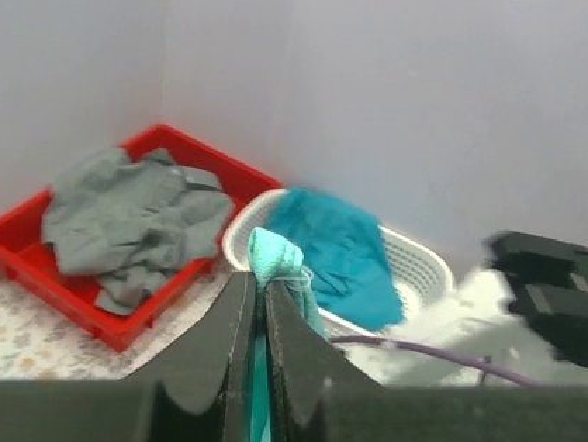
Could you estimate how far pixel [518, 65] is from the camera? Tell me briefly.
That's 75.0cm.
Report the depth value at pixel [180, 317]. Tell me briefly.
Approximately 84.6cm.
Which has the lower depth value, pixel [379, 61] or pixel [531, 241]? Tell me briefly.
That would be pixel [531, 241].
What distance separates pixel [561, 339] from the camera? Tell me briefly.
Estimated at 45.0cm.
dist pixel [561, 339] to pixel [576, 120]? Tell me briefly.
Straight line: 41.3cm.
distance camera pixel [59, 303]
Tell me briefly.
Roughly 77.1cm.
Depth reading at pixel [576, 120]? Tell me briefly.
Its depth is about 75.3cm.
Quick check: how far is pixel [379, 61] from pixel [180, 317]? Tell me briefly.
Roughly 49.2cm.
